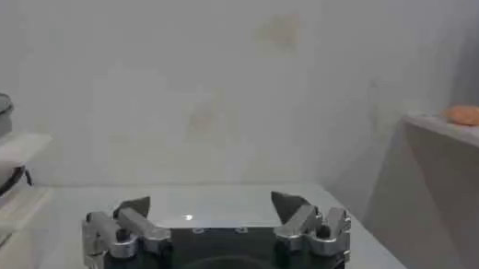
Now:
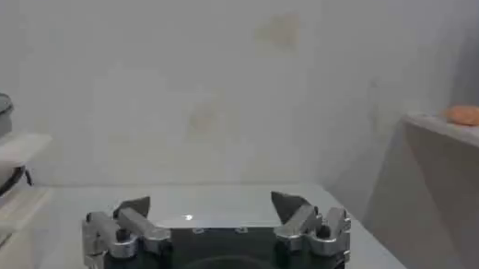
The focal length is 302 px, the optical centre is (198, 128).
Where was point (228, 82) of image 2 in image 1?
[192, 62]
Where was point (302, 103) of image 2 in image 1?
[268, 64]
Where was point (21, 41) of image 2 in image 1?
out of view
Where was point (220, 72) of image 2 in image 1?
[182, 54]
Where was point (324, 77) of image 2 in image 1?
[283, 34]
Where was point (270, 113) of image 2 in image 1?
[240, 82]
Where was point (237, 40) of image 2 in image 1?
[189, 19]
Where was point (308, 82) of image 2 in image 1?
[268, 42]
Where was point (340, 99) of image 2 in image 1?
[303, 51]
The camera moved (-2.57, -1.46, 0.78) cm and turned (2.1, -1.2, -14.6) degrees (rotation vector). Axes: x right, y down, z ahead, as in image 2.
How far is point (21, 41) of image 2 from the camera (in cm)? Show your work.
Match in image 1: out of view, so can't triangulate
Depth by eye ~ 50.5 cm
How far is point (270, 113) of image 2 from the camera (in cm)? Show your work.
Match in image 1: (240, 82)
Lens distortion: small
Corrected for the turn = (240, 82) rotated by (-2.1, 1.2, 14.6) degrees = (255, 106)
Parallax in x = 255 - 270 = -15 px
Pixels from centre = 255 - 198 = 57 px
Depth = (focal length * move right - pixels from centre * move ahead) / parallax = (302 * (-2.57) - 57 * 0.78) / (-15) = (-776.14 - 44.46) / (-15) = -820.6 / (-15) = 54.7 cm
